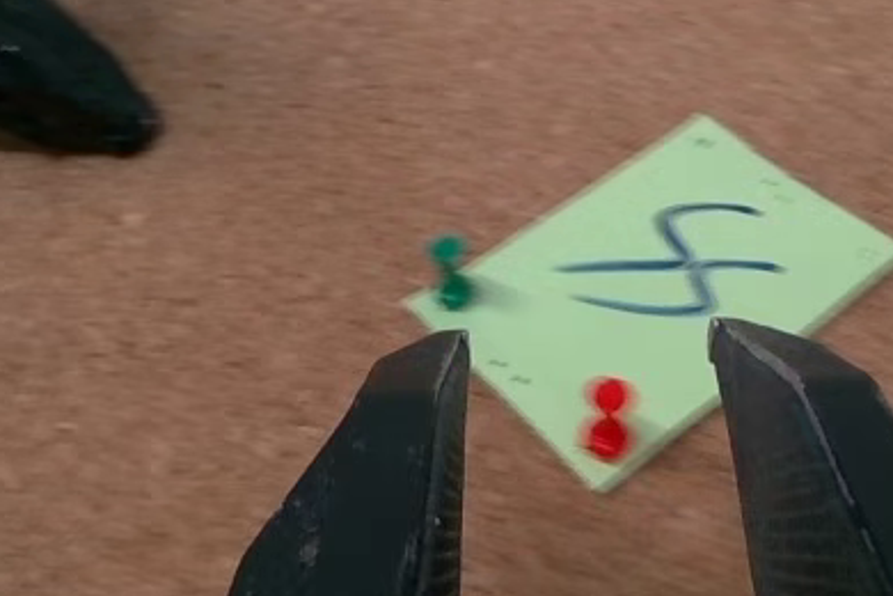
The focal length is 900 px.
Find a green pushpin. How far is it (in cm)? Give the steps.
Location: (454, 294)
Edges: (446, 236), (457, 309)
Apparent span = sqrt((457 - 446)^2 + (309 - 236)^2) = 74 px
Physical span: about 1.4 cm
Depth = focal length * physical span / apparent span = 900 * 1.4 / 74 = 17.0 cm
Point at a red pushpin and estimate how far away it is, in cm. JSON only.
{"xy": [605, 443], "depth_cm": 14.4}
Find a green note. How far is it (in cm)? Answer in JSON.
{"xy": [697, 232], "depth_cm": 17.3}
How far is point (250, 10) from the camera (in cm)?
23.5
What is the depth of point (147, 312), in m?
0.173
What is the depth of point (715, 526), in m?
0.136
